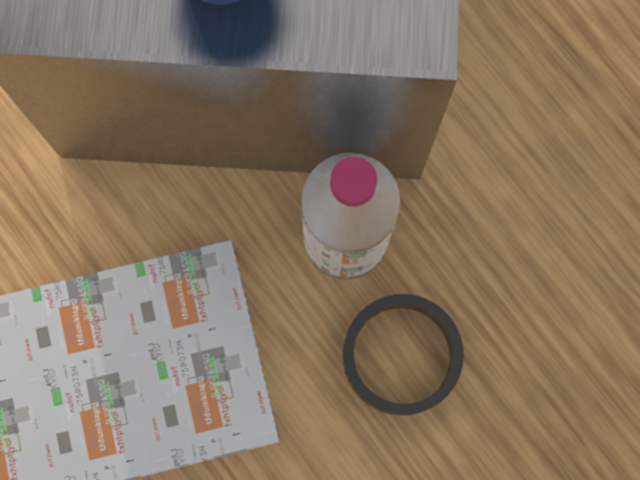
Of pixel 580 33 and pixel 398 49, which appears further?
pixel 580 33

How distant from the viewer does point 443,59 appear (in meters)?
0.650

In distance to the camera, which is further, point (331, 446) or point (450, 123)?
point (450, 123)

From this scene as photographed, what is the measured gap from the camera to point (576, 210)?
871mm

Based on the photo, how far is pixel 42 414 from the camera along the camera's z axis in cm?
82.1

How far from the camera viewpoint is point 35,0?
65.7 cm

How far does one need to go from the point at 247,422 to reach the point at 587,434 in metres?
0.263

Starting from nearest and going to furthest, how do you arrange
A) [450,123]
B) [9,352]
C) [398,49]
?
[398,49], [9,352], [450,123]

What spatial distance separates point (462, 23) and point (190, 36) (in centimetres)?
32.4

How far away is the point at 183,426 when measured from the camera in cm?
82.0

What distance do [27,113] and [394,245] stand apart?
301mm

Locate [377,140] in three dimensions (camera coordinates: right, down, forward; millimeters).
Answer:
(42, -72, 777)

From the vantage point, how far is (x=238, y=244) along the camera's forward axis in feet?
2.833

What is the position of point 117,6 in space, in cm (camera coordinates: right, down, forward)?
(-12.3, -14.2, 65.6)

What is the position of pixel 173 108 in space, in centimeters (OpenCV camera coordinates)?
(-10.0, -9.0, 73.4)

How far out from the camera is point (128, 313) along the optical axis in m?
0.837

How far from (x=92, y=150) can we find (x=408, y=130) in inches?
10.27

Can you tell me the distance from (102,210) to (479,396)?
33.5 centimetres

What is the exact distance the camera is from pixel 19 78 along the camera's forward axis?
692 mm

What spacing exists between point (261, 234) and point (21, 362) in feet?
0.692

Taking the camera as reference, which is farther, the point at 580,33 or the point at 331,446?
the point at 580,33

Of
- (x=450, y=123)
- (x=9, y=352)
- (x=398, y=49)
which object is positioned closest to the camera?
(x=398, y=49)

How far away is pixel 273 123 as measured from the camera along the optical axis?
0.753 meters
